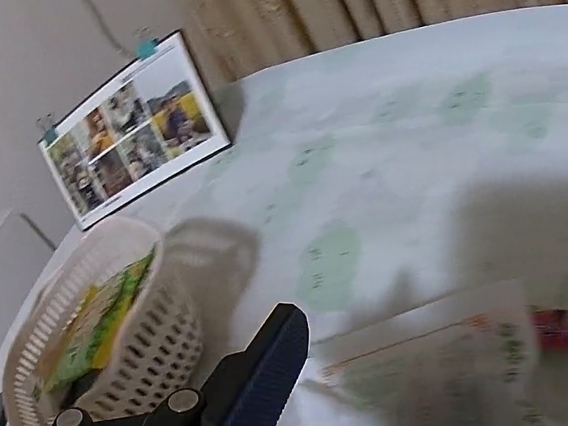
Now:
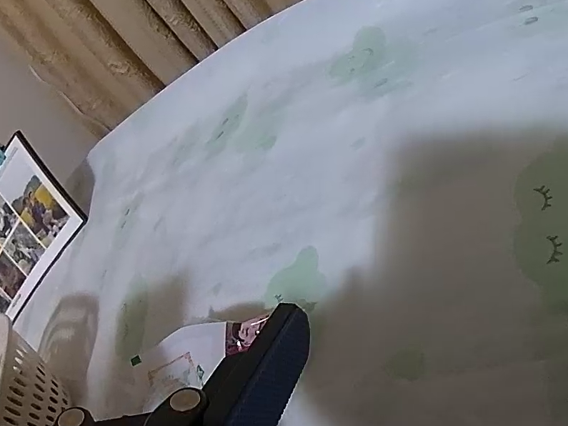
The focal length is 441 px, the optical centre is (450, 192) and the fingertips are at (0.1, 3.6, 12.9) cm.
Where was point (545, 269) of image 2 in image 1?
out of view
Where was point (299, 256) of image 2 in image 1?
out of view
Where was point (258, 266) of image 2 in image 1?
[549, 255]
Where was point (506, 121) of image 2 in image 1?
out of view
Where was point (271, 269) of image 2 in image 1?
[567, 261]
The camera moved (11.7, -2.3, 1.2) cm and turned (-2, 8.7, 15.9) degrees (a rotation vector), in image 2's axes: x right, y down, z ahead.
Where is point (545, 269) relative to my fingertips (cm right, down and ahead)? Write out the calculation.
Match in image 1: out of view, so can't triangulate
Depth: about 14.1 cm
Right of the camera = (x - centre x) * depth / focal length = (545 - 450) * 14.1 / 441 = 3.0 cm
Down from the camera = (y - centre y) * depth / focal length = (269 - 192) * 14.1 / 441 = 2.5 cm
Offset = (right, down, depth) - fingertips = (3.0, 2.5, 14.1) - (0.1, 3.6, 12.9) = (2.9, -1.1, 1.2) cm
Between the fingers? maybe
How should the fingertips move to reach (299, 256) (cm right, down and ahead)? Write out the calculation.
Match in image 1: out of view, so can't triangulate
Depth: about 19.3 cm
Right of the camera: about -7.0 cm
Down from the camera: about 2.9 cm
Offset = (right, down, depth) - fingertips = (-7.0, 2.9, 19.3) - (0.1, 3.6, 12.9) = (-7.1, -0.7, 6.4) cm
Between the fingers? no
